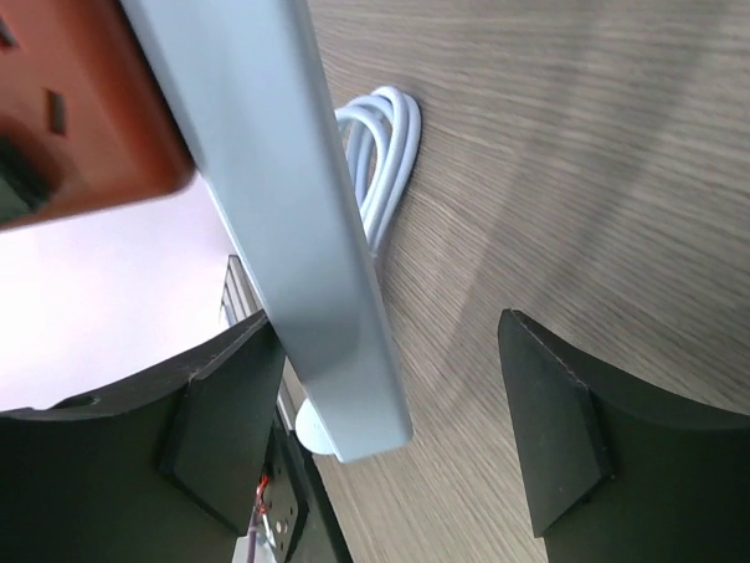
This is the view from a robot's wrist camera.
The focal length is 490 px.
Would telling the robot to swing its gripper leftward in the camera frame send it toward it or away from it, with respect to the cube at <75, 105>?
toward it
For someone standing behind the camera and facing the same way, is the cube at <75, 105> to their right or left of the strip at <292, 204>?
left
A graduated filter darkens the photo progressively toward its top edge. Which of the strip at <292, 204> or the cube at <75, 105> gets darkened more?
the cube
